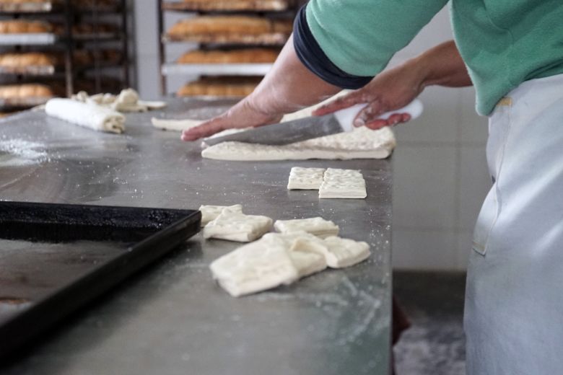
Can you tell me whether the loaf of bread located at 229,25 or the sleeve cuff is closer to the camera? The sleeve cuff is in front.
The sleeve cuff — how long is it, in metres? It comes to about 0.13 m.
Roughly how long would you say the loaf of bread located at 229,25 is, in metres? Estimated 0.39 m.
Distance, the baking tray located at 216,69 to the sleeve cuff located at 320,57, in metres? I'd say 1.89 m.
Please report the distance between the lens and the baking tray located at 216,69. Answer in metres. Roughly 3.47 m from the viewpoint.
